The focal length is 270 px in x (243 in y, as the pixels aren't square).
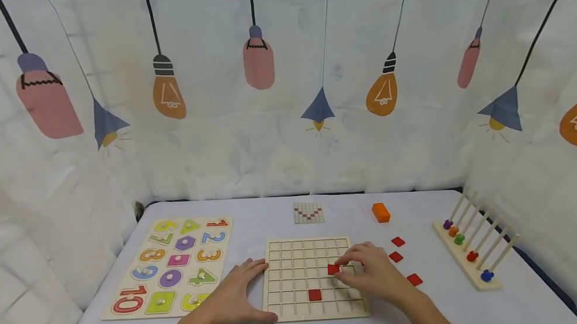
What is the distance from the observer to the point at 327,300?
0.579 m

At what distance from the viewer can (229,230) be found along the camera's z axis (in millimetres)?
759

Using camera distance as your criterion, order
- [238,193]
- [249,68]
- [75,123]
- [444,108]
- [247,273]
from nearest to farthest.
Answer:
[75,123] < [247,273] < [249,68] < [444,108] < [238,193]

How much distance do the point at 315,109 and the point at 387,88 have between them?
19.6cm

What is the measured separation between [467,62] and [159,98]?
78.0 cm

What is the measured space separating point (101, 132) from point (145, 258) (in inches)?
13.73

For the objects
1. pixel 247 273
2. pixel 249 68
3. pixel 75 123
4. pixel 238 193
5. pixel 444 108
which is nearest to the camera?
pixel 75 123

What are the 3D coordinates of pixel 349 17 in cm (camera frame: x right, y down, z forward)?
(13.2, -34.8, 59.2)

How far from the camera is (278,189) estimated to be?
0.889m

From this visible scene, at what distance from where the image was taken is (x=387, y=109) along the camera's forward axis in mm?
737

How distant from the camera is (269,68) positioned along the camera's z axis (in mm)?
669

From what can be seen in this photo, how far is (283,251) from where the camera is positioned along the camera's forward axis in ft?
2.265

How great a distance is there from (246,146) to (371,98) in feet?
1.238

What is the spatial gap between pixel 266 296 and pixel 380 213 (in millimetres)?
396

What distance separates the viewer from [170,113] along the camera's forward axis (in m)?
0.709

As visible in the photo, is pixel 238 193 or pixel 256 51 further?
pixel 238 193

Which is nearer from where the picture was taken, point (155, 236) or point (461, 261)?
point (461, 261)

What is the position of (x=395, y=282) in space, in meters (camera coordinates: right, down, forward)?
(0.199, 0.247, 0.494)

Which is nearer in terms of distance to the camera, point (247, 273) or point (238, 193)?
point (247, 273)

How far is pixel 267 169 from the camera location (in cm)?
85.0

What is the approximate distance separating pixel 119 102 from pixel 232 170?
342 mm

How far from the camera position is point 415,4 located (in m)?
0.583

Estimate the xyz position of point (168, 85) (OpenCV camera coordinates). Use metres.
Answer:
(-0.290, -0.207, 0.673)
